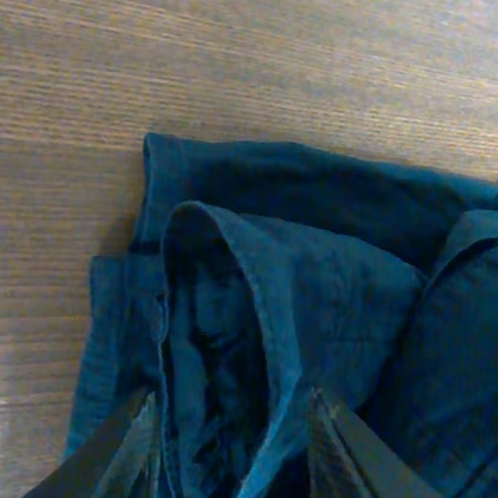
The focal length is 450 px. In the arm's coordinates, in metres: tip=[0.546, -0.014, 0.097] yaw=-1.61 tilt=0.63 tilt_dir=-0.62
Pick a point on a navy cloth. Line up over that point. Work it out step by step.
Navy cloth: pixel (390, 278)
Going straight down, the gripper lands at: (154, 351)
Offset right in the picture ≈ 0.105 m
Offset up in the picture ≈ 0.028 m
Picture right, in the arm's axes = (cos(yaw), sin(yaw)) = (cos(-1.61), sin(-1.61)) = (-0.039, -0.999)
Picture up, in the arm's axes = (-sin(yaw), cos(yaw)) = (0.999, -0.039)
Move = offset right * picture right + offset up * picture up = 0.105 * (-0.039, -0.999) + 0.028 * (0.999, -0.039) = (0.024, -0.106) m
Goal = tip + move = (0.546, -0.014) + (0.024, -0.106) = (0.570, -0.120) m
Length of the move = sqrt(0.024^2 + (-0.106)^2) = 0.109 m
Already lined up (within 0.02 m)? 0.109 >= 0.02, so no
